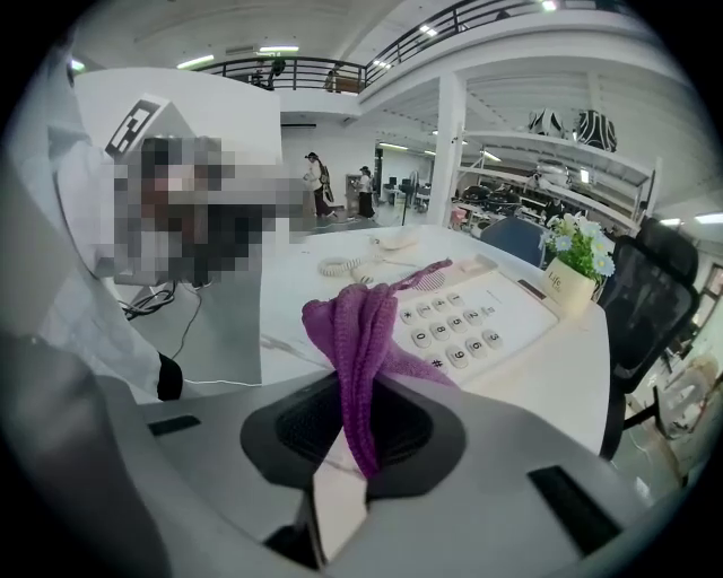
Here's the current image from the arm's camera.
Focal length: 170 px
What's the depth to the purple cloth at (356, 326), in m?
0.101 m
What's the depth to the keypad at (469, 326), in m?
0.139 m
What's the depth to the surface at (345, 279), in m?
0.292 m
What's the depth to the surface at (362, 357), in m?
0.093 m
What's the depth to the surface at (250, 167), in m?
0.088 m
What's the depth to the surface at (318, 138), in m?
3.568 m
